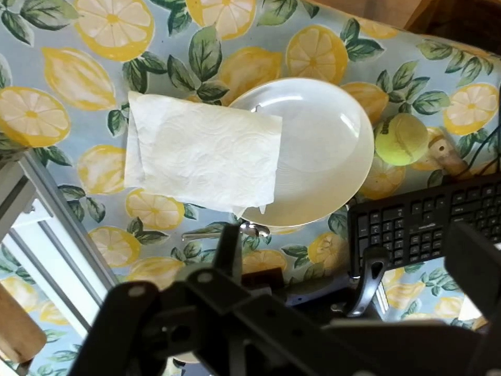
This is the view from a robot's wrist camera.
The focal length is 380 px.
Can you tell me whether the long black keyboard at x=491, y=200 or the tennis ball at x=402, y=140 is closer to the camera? tennis ball
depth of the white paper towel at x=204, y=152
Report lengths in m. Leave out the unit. 0.466
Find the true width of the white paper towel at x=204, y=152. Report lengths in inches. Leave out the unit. 7.5
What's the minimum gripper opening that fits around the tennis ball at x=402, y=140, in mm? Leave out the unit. 65
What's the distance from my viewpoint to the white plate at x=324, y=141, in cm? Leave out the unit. 50.8
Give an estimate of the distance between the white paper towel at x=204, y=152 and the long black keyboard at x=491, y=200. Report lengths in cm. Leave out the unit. 44.1
